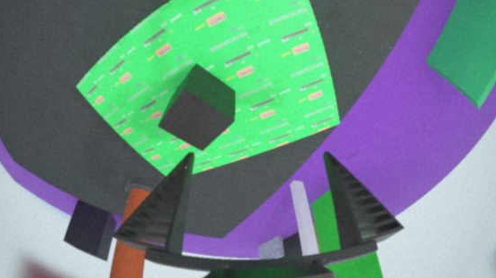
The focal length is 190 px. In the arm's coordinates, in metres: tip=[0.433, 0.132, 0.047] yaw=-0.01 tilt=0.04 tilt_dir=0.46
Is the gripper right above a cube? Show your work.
Cube: pixel (200, 109)
Spot straight below the gripper: (252, 90)
Offset right in the picture ≈ -0.041 m
Offset up in the picture ≈ 0.012 m, ignoring height (the point only appears below the landing spot because of the viewpoint)
Picture right, in the arm's axes = (cos(yaw), sin(yaw)) = (cos(-0.01), sin(-0.01)) = (1.000, -0.010)
Picture up, in the arm's axes = (-sin(yaw), cos(yaw)) = (0.010, 1.000)
Move = offset right × picture right + offset up × picture up = -0.041 × (1.000, -0.010) + 0.012 × (0.010, 1.000) = (-0.041, 0.012) m
Goal = tip + move = (0.433, 0.132) + (-0.041, 0.012) = (0.392, 0.144) m
Length of the move = √((-0.041)² + 0.012²) = 0.043 m
Lined up (within 0.02 m)? 0.043 ≥ 0.02, so no
